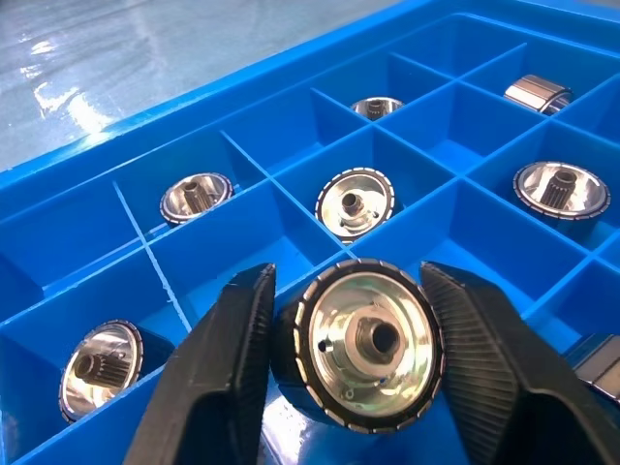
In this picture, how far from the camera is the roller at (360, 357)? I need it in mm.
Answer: 82 millimeters
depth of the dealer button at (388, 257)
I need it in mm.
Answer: can't see any dealer button
